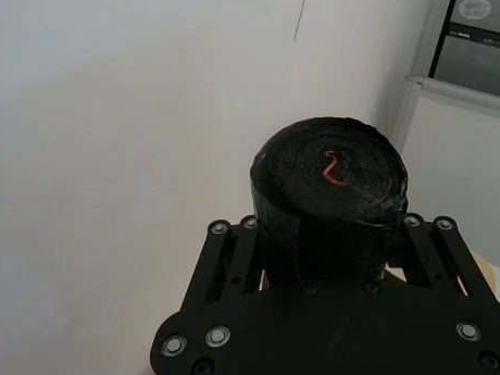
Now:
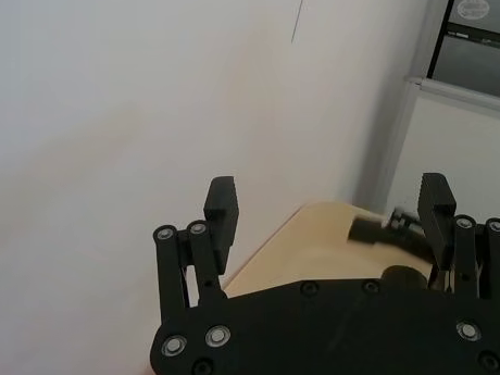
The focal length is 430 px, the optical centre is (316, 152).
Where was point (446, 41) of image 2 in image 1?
[447, 41]
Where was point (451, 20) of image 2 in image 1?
[453, 19]
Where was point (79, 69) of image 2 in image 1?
[87, 63]
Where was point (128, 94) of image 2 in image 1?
[134, 89]
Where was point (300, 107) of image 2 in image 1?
[302, 105]
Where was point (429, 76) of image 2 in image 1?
[431, 76]
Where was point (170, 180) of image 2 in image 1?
[174, 176]
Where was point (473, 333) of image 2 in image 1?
on the gripper
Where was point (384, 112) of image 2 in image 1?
[385, 111]
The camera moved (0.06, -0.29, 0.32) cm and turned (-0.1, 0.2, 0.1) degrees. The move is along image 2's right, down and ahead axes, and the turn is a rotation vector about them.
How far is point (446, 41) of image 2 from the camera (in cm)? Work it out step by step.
In image 1: (447, 41)
Lens distortion: small
With the camera's turn undone = (447, 41) rotated by (0.1, -0.2, -0.1) degrees = (445, 40)
Parallax in x = 445 - 446 = -1 px, too small to triangulate
Estimated depth ≈ 126.5 cm
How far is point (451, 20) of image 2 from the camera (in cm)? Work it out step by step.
In image 1: (453, 19)
Lens distortion: small
With the camera's turn undone = (453, 19) rotated by (0.1, -0.2, -0.1) degrees = (451, 18)
Parallax in y = 18 - 20 = -2 px, too small to triangulate
Estimated depth ≈ 123.8 cm
